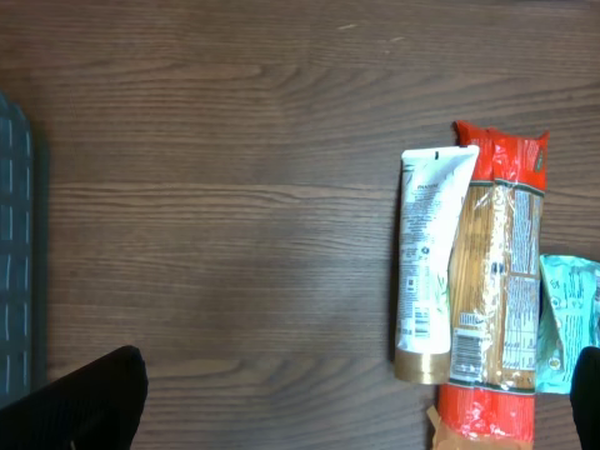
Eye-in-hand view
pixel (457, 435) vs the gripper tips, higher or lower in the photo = lower
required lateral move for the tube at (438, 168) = right
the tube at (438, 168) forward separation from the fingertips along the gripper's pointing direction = 29 cm
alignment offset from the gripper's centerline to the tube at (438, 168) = right 8 cm and down 4 cm
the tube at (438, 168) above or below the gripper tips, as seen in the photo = above
